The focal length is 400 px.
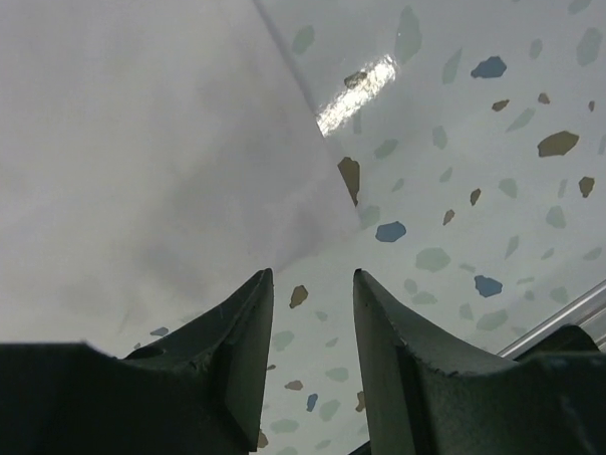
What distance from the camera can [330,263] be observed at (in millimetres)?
206

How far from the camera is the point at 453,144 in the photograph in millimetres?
185

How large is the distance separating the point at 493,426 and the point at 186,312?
0.621 feet

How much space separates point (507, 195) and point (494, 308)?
0.245 feet

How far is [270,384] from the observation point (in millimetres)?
240

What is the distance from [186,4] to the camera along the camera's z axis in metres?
0.15

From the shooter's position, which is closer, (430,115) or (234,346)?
(234,346)

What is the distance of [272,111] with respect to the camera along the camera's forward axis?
6.67 inches

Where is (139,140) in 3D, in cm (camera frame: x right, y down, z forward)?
(-6.9, -3.7, 16.8)

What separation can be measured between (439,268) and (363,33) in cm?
12.7

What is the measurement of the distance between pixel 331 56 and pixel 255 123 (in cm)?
4.2

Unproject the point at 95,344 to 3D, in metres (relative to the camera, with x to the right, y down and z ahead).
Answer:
(-0.110, 0.062, 0.212)

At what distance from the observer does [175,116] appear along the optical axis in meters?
0.17

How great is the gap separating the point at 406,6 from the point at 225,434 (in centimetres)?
16.2

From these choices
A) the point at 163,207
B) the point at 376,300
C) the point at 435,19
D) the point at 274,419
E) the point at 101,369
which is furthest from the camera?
the point at 274,419

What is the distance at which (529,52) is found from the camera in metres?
0.17

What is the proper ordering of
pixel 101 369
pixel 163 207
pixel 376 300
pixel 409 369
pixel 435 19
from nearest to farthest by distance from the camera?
pixel 101 369 < pixel 409 369 < pixel 376 300 < pixel 435 19 < pixel 163 207

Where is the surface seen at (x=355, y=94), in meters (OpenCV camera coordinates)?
(0.023, -0.057, 0.170)

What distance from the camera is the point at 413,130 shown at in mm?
180

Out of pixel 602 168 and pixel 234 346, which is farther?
pixel 602 168

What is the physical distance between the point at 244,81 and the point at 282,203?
5.6cm

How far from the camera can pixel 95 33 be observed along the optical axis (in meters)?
0.15
